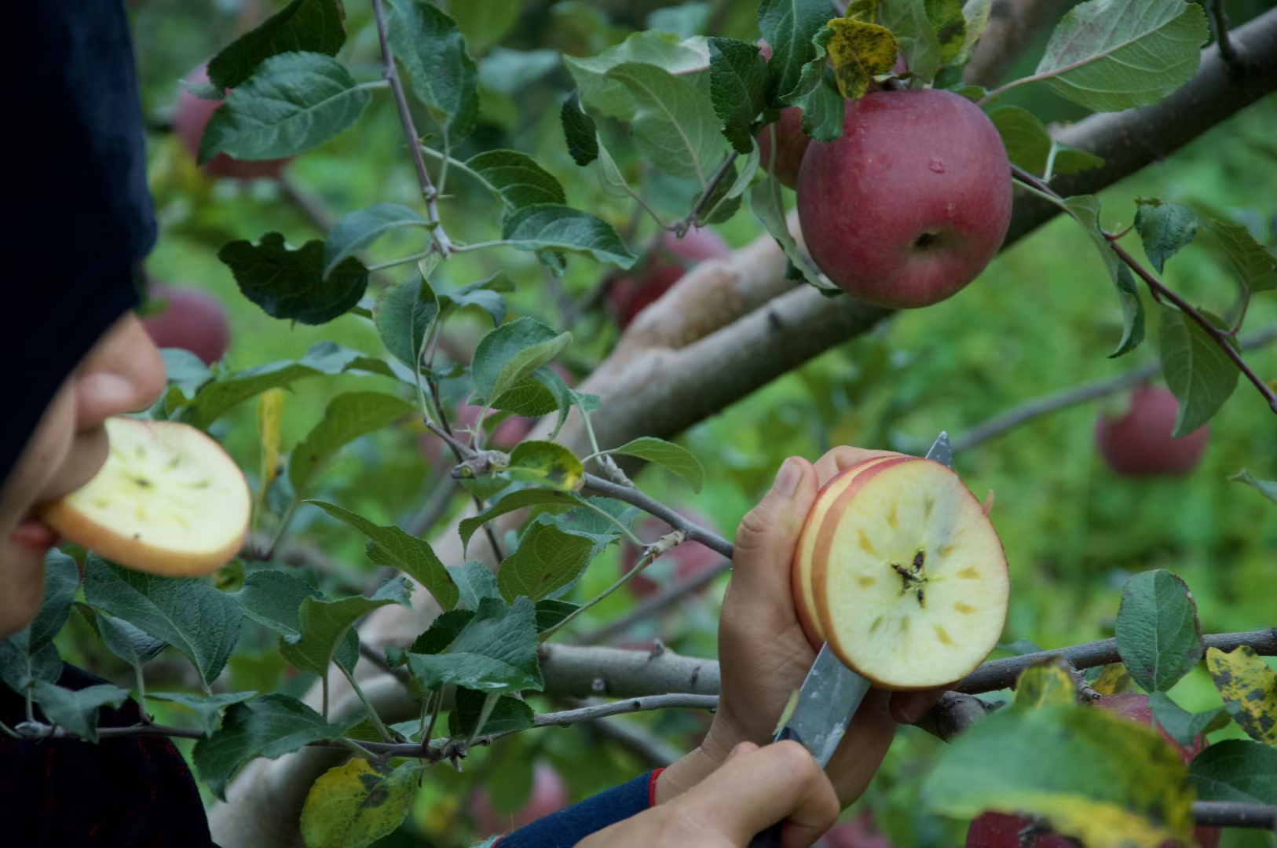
physical length of the blurred red apple in background at pixel (662, 271): 82 mm
true length of the green leaf at pixel (277, 377): 95 mm
estimated width of the red apple on tree at pixel (905, 198): 78 mm
the thin apple slice at pixel (908, 577) est. width: 73 mm
the red apple on tree at pixel (905, 198)-the blurred red apple in background at pixel (662, 271) closer to camera: the red apple on tree
